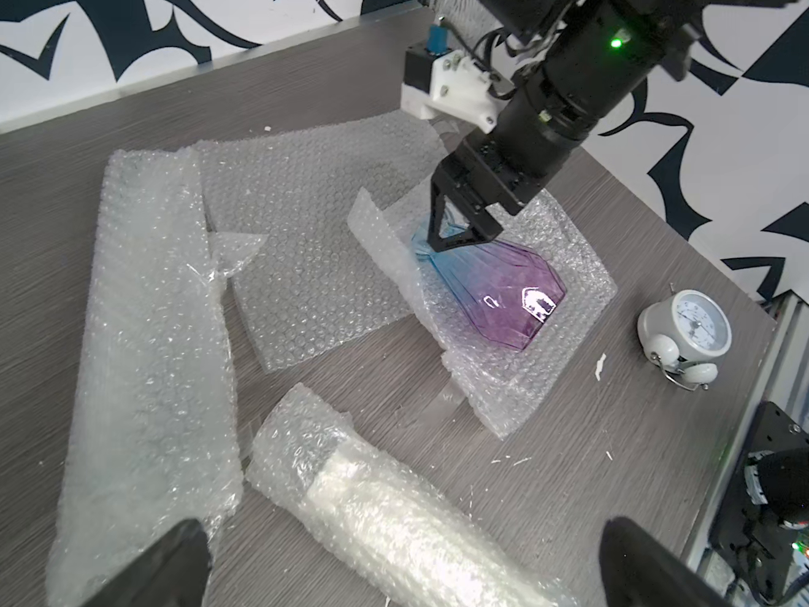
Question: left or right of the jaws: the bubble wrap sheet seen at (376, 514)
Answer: It's left for the bubble wrap sheet seen at (376, 514).

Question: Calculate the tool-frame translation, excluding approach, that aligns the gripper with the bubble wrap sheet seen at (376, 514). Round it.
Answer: In the gripper frame, pointing the fingers straight at the bubble wrap sheet seen at (376, 514) calls for a shift of 1 inch left and 6 inches down.

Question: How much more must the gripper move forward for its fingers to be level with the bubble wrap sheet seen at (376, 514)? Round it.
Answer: I'd say 5 inches.

